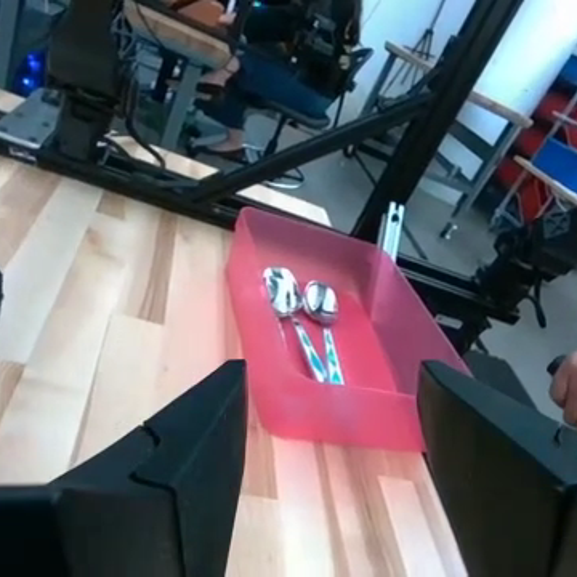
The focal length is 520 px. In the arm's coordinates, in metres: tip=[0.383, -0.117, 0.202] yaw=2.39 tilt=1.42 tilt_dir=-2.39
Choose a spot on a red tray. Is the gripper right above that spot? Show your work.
Red tray: at (361, 414)
Spot straight below the gripper: below the image
Gap right in the image ≈ 0.124 m
Gap up in the image ≈ 0.208 m
Image right, in the arm's axes = (cos(yaw), sin(yaw)) = (cos(2.39), sin(2.39)) = (-0.731, 0.683)
Image up, in the arm's axes = (-sin(yaw), cos(yaw)) = (-0.683, -0.731)
Move = gap right × image right + gap up × image up = 0.124 × (-0.731, 0.683) + 0.208 × (-0.683, -0.731) = (-0.233, -0.067) m
Goal = tip + move = (0.383, -0.117) + (-0.233, -0.067) = (0.150, -0.184) m
Distance to move = √((-0.233)² + (-0.067)²) = 0.242 m
Lined up (within 0.02 m)? 0.242 ≥ 0.02, so no
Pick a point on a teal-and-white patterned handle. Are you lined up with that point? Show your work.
Teal-and-white patterned handle: at (335, 367)
Spot straight below the gripper: below the image
Gap right in the image ≈ 0.122 m
Gap up in the image ≈ 0.290 m
Image right, in the arm's axes = (cos(yaw), sin(yaw)) = (cos(2.39), sin(2.39)) = (-0.731, 0.683)
Image up, in the arm's axes = (-sin(yaw), cos(yaw)) = (-0.683, -0.731)
Move = gap right × image right + gap up × image up = 0.122 × (-0.731, 0.683) + 0.290 × (-0.683, -0.731) = (-0.287, -0.129) m
Goal = tip + move = (0.383, -0.117) + (-0.287, -0.129) = (0.096, -0.246) m
Distance to move = √((-0.287)² + (-0.129)²) = 0.315 m
Lined up (within 0.02 m)? 0.315 ≥ 0.02, so no
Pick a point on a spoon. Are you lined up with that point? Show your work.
Spoon: at (321, 297)
Spot straight below the gripper: below the image
Gap right in the image ≈ 0.109 m
Gap up in the image ≈ 0.395 m
Image right, in the arm's axes = (cos(yaw), sin(yaw)) = (cos(2.39), sin(2.39)) = (-0.731, 0.683)
Image up, in the arm's axes = (-sin(yaw), cos(yaw)) = (-0.683, -0.731)
Move = gap right × image right + gap up × image up = 0.109 × (-0.731, 0.683) + 0.395 × (-0.683, -0.731) = (-0.349, -0.214) m
Goal = tip + move = (0.383, -0.117) + (-0.349, -0.214) = (0.034, -0.331) m
Distance to move = √((-0.349)² + (-0.214)²) = 0.409 m
Lined up (within 0.02 m)? 0.409 ≥ 0.02, so no
